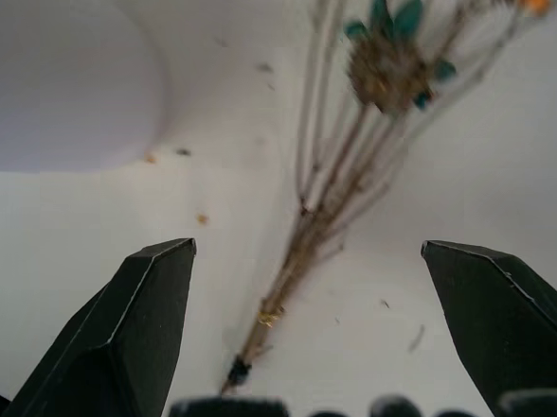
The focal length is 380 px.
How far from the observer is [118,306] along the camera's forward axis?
0.211 feet

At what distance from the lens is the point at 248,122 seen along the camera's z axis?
0.174 meters

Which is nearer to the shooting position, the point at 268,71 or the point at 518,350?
the point at 518,350

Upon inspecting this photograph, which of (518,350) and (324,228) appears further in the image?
(324,228)

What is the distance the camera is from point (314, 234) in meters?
0.170

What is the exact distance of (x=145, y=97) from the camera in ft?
0.521

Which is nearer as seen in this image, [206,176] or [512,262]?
[512,262]

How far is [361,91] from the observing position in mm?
158

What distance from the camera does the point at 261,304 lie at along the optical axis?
179 millimetres

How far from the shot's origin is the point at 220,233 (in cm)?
18.1

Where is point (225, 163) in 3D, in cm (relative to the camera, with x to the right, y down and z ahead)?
(-2.5, -2.2, 17.8)

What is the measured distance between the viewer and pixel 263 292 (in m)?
0.178

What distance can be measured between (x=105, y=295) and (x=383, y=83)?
133 millimetres

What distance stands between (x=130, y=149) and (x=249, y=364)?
4.63 inches

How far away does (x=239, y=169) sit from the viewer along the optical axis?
177mm

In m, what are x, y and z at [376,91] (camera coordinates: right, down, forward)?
(0.041, -0.049, 0.156)

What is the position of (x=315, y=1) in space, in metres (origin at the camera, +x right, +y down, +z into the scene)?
(0.016, -0.089, 0.160)

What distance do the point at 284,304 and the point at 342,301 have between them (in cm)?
2.7

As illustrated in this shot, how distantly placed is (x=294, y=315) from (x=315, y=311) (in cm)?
1.1

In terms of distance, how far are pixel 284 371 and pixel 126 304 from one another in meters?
0.135

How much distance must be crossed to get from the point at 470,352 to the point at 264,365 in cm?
11.9
